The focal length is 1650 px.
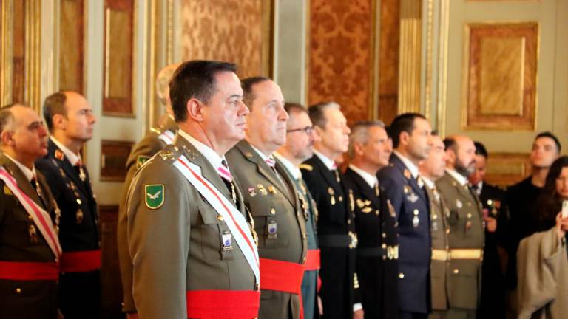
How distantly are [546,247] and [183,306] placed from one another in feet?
16.8

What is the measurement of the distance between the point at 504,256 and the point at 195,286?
290 inches

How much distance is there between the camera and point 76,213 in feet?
27.3

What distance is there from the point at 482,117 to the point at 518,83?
387 millimetres

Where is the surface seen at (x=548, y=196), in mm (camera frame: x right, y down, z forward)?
(1574, 218, 9849)

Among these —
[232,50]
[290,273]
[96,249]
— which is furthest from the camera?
[232,50]

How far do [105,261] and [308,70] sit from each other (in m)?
3.37

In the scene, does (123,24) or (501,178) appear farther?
(501,178)

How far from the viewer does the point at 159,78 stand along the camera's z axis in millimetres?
8157

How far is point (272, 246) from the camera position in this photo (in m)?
6.04

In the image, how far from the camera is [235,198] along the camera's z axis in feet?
16.5

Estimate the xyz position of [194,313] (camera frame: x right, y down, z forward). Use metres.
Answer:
(-0.25, 0.42, 4.55)

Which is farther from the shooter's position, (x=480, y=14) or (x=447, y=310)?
(x=480, y=14)

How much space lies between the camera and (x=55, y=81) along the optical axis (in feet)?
32.2

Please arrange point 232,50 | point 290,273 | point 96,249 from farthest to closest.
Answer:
point 232,50
point 96,249
point 290,273

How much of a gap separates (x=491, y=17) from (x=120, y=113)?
380 centimetres

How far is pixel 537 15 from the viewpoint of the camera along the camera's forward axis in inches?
512

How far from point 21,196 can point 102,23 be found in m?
3.20

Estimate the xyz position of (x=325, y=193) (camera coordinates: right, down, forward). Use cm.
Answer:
(20, 16, 792)

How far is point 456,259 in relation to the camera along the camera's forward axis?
10239mm

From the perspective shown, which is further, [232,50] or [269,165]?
[232,50]

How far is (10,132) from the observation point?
25.6ft

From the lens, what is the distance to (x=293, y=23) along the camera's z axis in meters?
13.0
